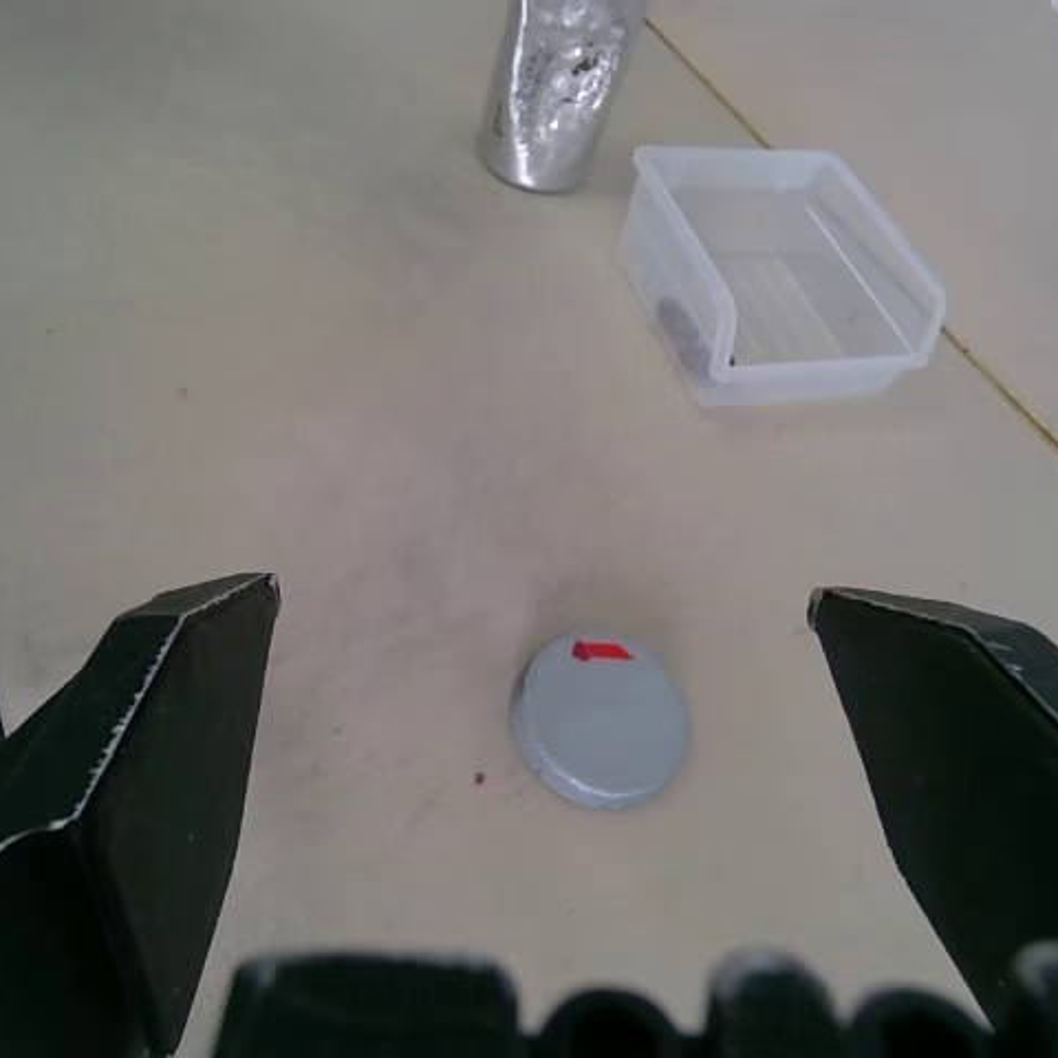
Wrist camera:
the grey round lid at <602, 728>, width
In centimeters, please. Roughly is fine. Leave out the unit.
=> 5
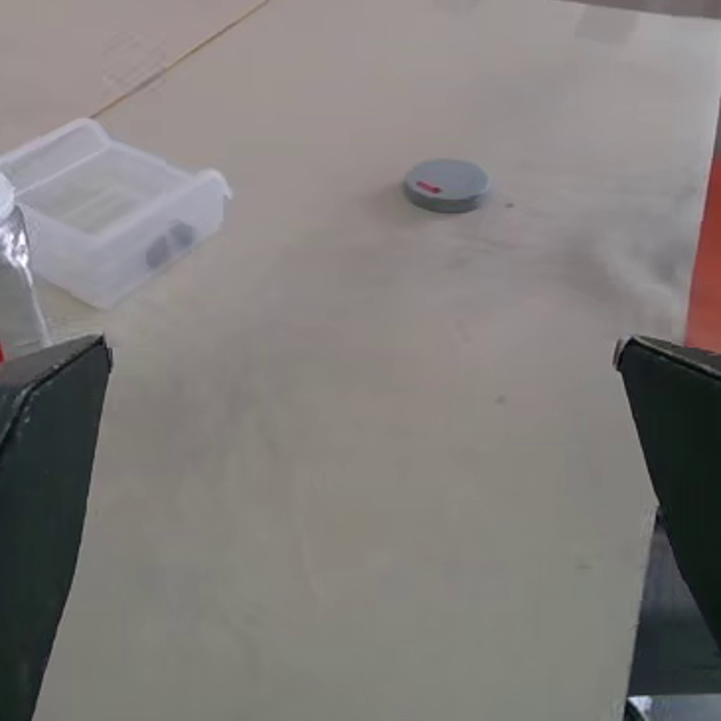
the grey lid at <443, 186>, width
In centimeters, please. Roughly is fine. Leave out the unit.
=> 5
